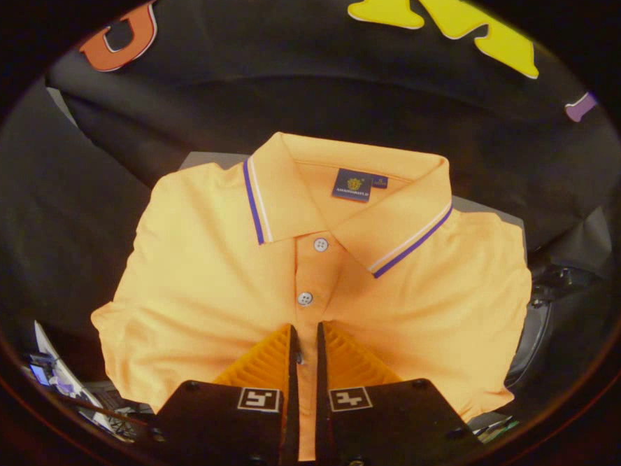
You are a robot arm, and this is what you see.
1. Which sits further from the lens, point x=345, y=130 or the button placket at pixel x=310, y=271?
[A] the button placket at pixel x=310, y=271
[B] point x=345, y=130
B
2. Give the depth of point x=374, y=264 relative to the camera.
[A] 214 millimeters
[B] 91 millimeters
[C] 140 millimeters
C
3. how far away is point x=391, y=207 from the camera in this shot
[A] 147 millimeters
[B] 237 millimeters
A
